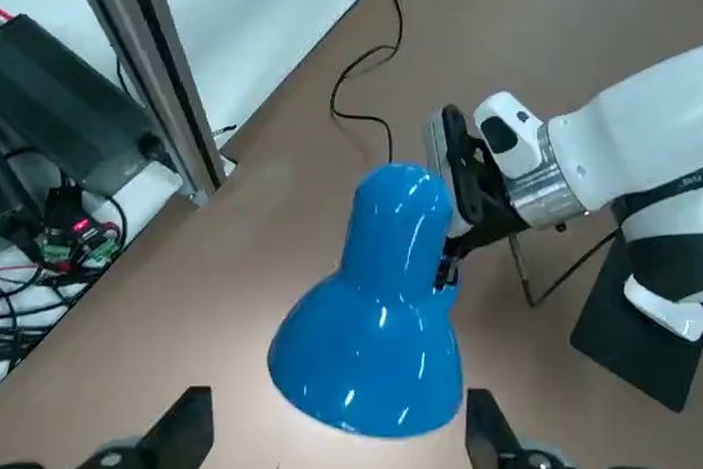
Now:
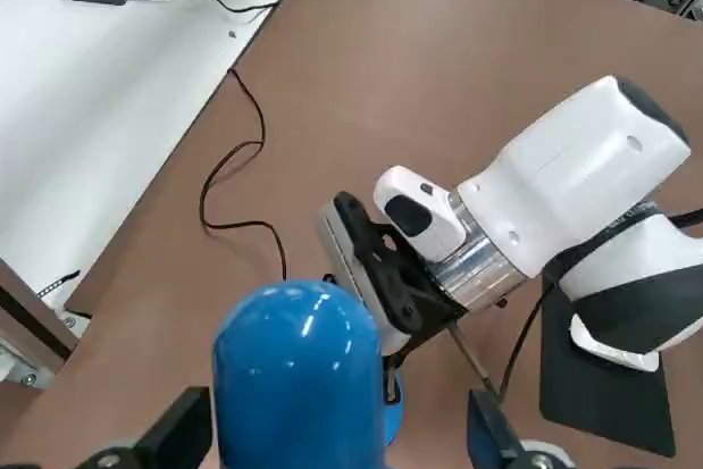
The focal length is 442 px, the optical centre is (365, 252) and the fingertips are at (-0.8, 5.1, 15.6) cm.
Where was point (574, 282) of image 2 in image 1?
[634, 224]
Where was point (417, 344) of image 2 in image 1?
[480, 244]
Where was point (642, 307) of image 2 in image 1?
[693, 257]
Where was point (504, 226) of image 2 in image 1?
[576, 161]
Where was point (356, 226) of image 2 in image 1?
[453, 135]
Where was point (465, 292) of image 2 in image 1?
[529, 210]
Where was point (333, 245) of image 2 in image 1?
[432, 146]
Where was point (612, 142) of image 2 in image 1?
[694, 105]
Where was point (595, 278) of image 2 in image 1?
[656, 224]
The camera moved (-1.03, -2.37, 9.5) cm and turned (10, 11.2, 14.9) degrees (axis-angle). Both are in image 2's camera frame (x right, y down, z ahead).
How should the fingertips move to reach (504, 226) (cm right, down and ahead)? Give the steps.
Match in image 1: (576, 161)
Lens distortion: small
Corrected for the turn = (576, 161) rotated by (-10, -11.2, -14.9) degrees = (457, 206)
Parallax in x = 457 - 504 = -47 px
Pixels from centre = 457 - 365 = 92 px
Depth = (focal length * move right - pixels from centre * move ahead) / parallax = (442 * (-1.03) - 92 * 9.5) / (-47) = (-455.26 - 874) / (-47) = -1329.26 / (-47) = 28.3 cm
Right of the camera = (x - centre x) * depth / focal length = (504 - 365) * 28.3 / 442 = 8.9 cm
Down from the camera = (y - centre y) * depth / focal length = (226 - 252) * 28.3 / 442 = -1.7 cm
Offset = (right, down, depth) - fingertips = (8.9, -1.7, 28.3) - (-0.8, 5.1, 15.6) = (9.7, -6.8, 12.7) cm
If I closed now, would that point be between the fingertips? no
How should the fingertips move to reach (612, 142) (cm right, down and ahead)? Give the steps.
Match in image 1: (694, 105)
Lens distortion: small
Corrected for the turn = (694, 105) rotated by (-10, -11.2, -14.9) degrees = (533, 140)
Parallax in x = 533 - 612 = -79 px
Pixels from centre = 533 - 365 = 168 px
Depth = (focal length * move right - pixels from centre * move ahead) / parallax = (442 * (-1.03) - 168 * 9.5) / (-79) = (-455.26 - 1596) / (-79) = -2051.26 / (-79) = 26.0 cm
Right of the camera: about 14.6 cm
Down from the camera: about -6.6 cm
Offset = (right, down, depth) - fingertips = (14.6, -6.6, 26.0) - (-0.8, 5.1, 15.6) = (15.4, -11.7, 10.4) cm
If I closed now, would that point be between the fingertips? no
